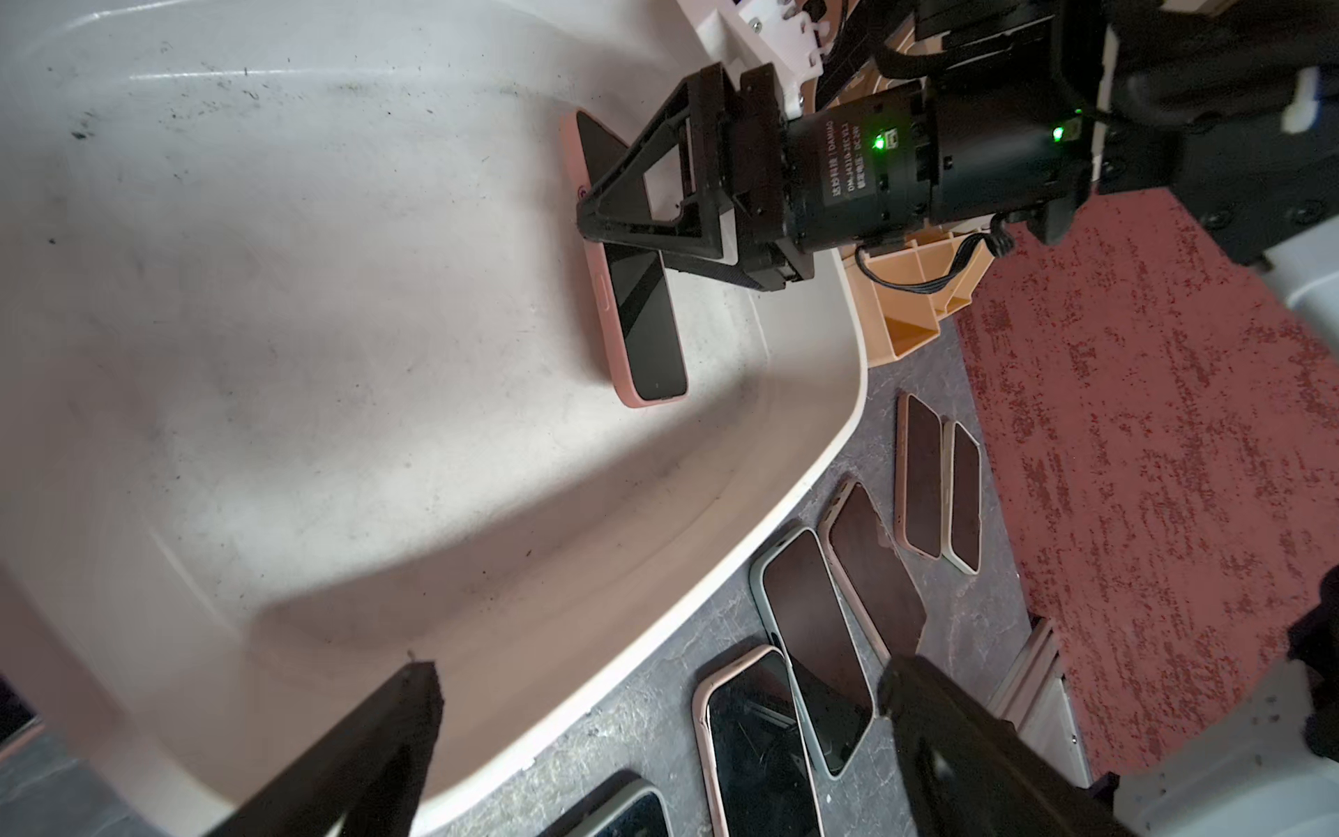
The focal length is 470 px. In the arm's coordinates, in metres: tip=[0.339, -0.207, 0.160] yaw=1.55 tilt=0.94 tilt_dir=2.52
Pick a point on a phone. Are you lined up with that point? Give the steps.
Phone: pixel (746, 716)
Where the gripper would land, going straight down: (467, 612)
Error right in the image ≈ 0.165 m
Error up in the image ≈ -0.067 m
Image right, in the arm's axes = (cos(yaw), sin(yaw)) = (cos(1.55), sin(1.55)) = (0.021, 1.000)
Image up, in the arm's axes = (-sin(yaw), cos(yaw)) = (-1.000, 0.021)
Move = error right × image right + error up × image up = 0.165 × (0.021, 1.000) + (-0.067) × (-1.000, 0.021) = (0.070, 0.164) m
New position = tip + move = (0.339, -0.207) + (0.070, 0.164) = (0.409, -0.043) m
Distance to move = √(0.070² + 0.164²) = 0.178 m
Lined up (within 0.02 m)? 0.178 ≥ 0.02, so no
